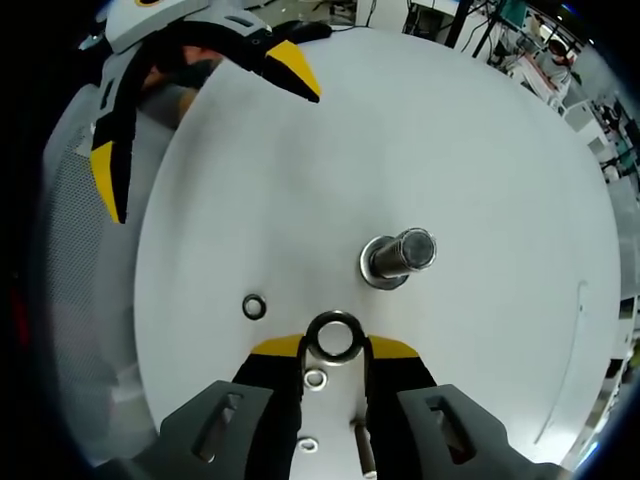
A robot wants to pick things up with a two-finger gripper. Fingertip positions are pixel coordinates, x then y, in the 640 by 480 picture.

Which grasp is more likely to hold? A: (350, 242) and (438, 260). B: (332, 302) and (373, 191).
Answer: A

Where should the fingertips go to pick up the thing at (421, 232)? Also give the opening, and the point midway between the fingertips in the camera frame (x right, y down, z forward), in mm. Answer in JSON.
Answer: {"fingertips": [[378, 211], [404, 309]], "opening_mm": 56, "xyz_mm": [36, 8, 111]}

